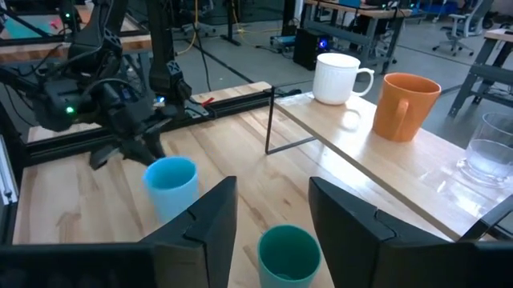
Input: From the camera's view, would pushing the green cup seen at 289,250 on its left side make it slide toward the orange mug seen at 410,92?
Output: Yes.
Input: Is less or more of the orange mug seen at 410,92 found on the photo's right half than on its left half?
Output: More.
